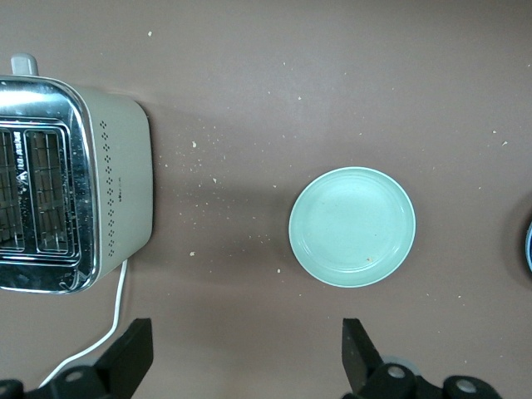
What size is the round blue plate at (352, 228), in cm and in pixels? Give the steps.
Real span ≈ 19.8 cm
Opposite edges: (308, 271), (396, 183)
Span in pixels = sqrt((396 - 308)^2 + (271 - 183)^2) = 124 px
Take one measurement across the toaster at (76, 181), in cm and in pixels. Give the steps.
Real span ≈ 23.4 cm
Opposite edges: (76, 86), (76, 291)
Span in pixels = 291 - 86 = 205 px
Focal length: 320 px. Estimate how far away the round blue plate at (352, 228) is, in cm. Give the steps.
Distance = focal length * real span / span in pixels = 320 * 19.8 / 124 = 51.1 cm
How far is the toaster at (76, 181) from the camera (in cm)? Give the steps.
Distance = focal length * real span / span in pixels = 320 * 23.4 / 205 = 36.5 cm
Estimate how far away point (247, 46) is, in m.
0.484
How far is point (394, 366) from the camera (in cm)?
10.4
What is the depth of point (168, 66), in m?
0.495
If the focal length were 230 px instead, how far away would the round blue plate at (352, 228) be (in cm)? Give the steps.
Distance = focal length * real span / span in pixels = 230 * 19.8 / 124 = 36.7 cm
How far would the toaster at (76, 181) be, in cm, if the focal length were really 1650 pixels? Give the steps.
Distance = focal length * real span / span in pixels = 1650 * 23.4 / 205 = 188.3 cm
